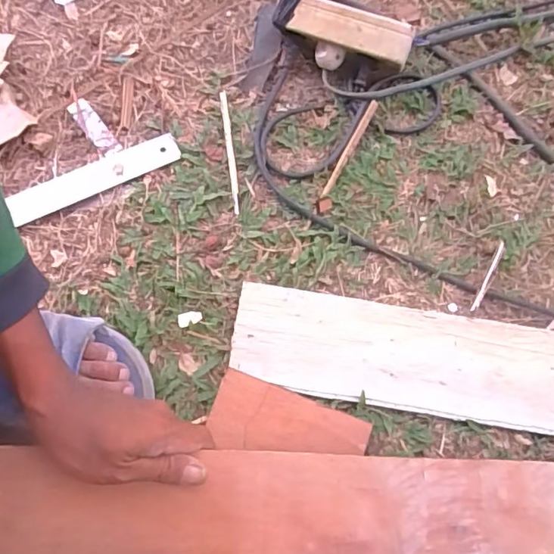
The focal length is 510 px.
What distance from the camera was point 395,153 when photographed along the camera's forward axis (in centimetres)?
57.5

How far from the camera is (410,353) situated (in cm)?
49.7

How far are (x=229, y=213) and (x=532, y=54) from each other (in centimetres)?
41.3

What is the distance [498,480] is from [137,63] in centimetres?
58.6

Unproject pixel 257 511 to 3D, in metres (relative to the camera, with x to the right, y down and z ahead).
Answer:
(-0.016, 0.192, 0.419)

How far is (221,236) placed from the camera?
550 mm

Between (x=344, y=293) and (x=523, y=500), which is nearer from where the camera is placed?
(x=523, y=500)

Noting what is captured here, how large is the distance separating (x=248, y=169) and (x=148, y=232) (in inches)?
5.13

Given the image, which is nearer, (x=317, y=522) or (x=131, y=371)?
(x=317, y=522)

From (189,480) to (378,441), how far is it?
178 mm

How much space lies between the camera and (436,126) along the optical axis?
0.589 m

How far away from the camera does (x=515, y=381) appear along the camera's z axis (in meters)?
0.489

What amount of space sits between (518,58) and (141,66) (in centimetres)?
45.2

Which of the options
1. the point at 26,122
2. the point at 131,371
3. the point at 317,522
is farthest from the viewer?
the point at 26,122

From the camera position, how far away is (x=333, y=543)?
1.370 ft

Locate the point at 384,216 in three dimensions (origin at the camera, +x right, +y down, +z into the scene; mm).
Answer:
(116, -66, 555)

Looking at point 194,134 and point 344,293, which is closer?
point 344,293

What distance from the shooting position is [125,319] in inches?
20.26

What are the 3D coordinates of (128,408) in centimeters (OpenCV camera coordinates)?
(-12.0, 10.6, 41.5)

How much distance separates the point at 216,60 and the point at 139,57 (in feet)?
0.302

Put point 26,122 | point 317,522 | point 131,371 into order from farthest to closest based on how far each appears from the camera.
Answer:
point 26,122, point 131,371, point 317,522

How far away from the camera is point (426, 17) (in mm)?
632

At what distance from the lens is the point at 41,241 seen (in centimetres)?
55.3
